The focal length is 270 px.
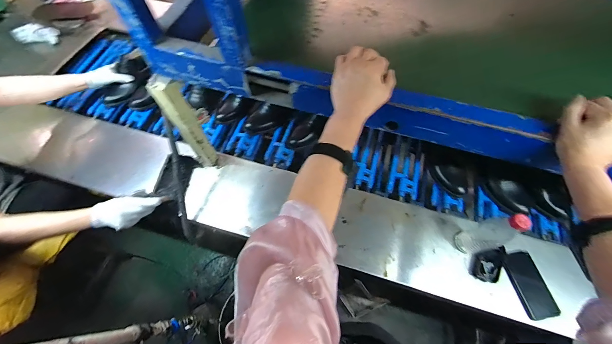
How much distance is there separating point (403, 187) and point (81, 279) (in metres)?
1.423

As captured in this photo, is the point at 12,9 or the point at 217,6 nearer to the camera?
the point at 217,6

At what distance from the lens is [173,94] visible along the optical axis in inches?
23.47

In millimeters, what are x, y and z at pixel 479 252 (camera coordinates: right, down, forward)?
(481, 222, 750)

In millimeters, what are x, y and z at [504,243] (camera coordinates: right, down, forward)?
(558, 202, 762)

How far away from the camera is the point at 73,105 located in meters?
1.034

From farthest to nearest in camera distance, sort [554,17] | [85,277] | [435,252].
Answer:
[85,277] → [554,17] → [435,252]

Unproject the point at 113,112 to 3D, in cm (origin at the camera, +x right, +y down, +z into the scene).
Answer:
(-70.5, -21.7, 99.2)

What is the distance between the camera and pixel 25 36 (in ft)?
3.520

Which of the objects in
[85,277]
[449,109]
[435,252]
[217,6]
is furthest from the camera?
[85,277]

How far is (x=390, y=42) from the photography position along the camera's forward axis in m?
0.565

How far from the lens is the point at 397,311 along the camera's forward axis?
1.284 meters

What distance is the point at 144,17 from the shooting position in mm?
471

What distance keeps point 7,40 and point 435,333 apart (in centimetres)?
217.1

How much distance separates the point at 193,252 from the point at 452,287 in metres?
1.179

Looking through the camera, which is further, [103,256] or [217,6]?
[103,256]

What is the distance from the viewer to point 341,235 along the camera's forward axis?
75.9 cm

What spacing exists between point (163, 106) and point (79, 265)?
41.74 inches

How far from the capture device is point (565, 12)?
81.5 cm

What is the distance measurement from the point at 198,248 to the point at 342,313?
0.778 metres

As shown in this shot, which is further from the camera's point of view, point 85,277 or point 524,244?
point 85,277

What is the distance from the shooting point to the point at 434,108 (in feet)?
1.478

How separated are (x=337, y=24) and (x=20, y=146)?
3.751 ft
